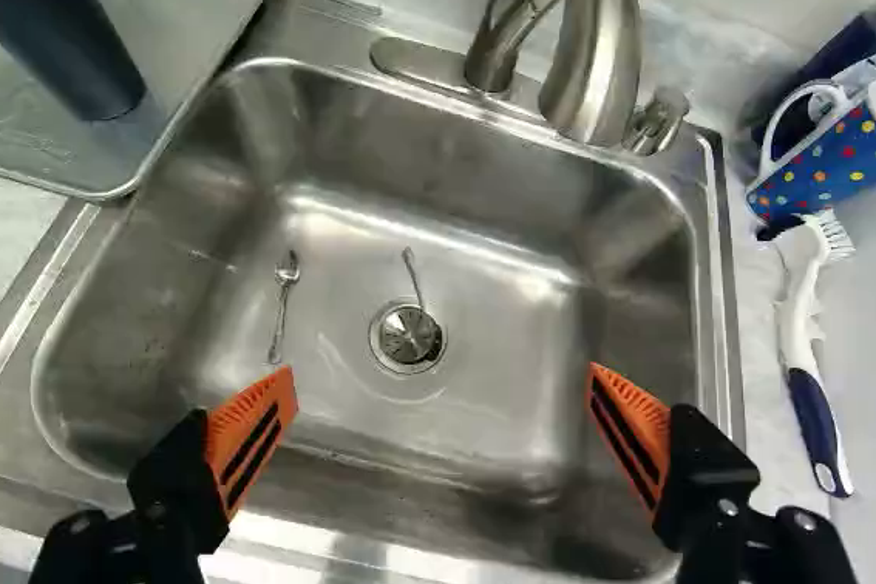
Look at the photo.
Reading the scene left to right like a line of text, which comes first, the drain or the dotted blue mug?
the drain
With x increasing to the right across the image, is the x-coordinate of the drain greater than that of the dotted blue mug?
no
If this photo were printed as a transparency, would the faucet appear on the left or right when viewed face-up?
right
